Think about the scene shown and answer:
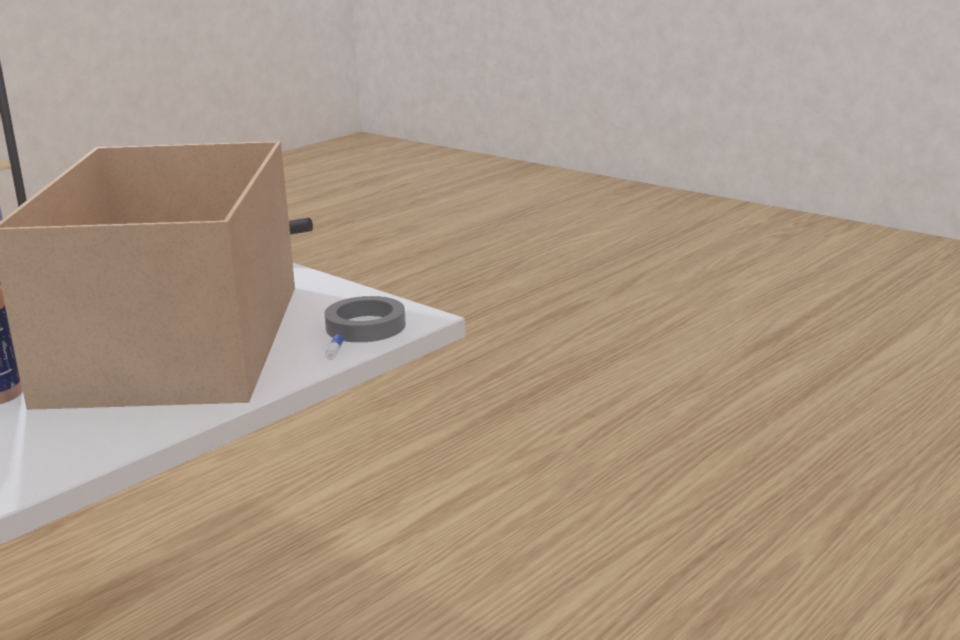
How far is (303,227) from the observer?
1.73m

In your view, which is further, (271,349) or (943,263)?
(943,263)

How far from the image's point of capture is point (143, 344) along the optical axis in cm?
128.8

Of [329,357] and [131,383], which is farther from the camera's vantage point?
[329,357]

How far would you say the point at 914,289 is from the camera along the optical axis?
3781 millimetres

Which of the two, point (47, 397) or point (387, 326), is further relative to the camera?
point (387, 326)

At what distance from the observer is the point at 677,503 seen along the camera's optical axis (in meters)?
2.58

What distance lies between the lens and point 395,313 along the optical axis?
149.8cm

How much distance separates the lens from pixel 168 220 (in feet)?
5.32

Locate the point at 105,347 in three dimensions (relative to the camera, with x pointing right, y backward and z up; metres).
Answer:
(-0.427, -1.289, -0.031)

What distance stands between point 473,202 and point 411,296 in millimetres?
1137

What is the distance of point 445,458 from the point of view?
281.2cm

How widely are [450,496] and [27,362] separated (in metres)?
1.47

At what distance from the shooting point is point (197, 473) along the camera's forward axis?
9.124 feet

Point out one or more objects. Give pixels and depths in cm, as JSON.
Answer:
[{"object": "battery", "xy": [334, 347], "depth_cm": 142.6}]

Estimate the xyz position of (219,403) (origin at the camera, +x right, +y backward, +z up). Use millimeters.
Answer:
(-304, -1317, -97)

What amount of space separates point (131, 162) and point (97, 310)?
0.39 m

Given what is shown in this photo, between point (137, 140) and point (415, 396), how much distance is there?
2706mm
